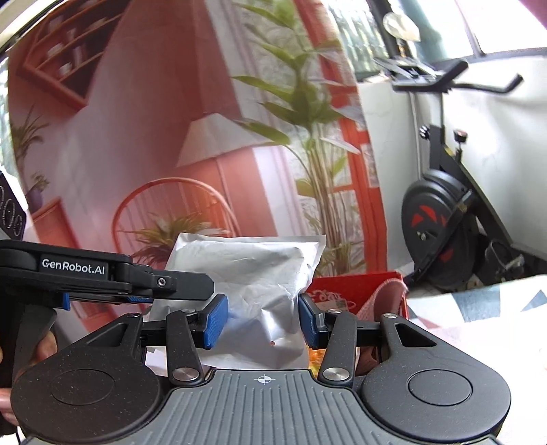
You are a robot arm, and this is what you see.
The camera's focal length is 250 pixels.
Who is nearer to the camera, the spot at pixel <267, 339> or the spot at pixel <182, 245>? The spot at pixel <267, 339>.
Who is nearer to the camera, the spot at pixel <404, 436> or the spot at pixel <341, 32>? The spot at pixel <404, 436>.
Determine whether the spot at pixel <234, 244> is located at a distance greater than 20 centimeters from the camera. No.
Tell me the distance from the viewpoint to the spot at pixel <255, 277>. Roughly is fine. 16 centimeters.
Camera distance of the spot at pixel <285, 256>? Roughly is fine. 16 centimeters.
